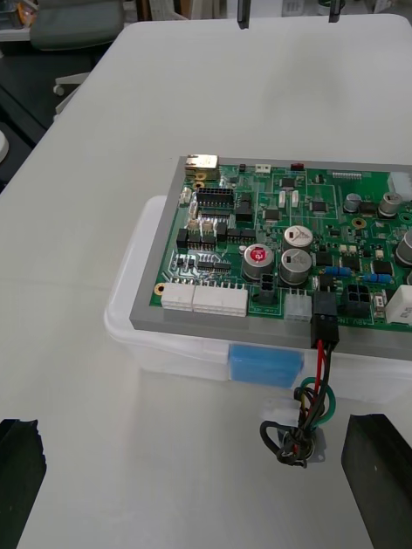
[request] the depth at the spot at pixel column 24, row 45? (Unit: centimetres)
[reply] Depth: 304.9cm.
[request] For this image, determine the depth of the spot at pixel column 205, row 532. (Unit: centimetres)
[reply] I'd say 26.8cm.
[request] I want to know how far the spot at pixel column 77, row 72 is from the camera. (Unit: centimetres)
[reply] 275.5cm, roughly.
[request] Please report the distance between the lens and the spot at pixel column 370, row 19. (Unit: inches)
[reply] It's 32.3in away.
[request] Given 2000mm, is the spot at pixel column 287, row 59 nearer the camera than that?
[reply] yes
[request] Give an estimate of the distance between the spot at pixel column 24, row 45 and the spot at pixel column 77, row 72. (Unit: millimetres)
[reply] Somewhere around 788mm.
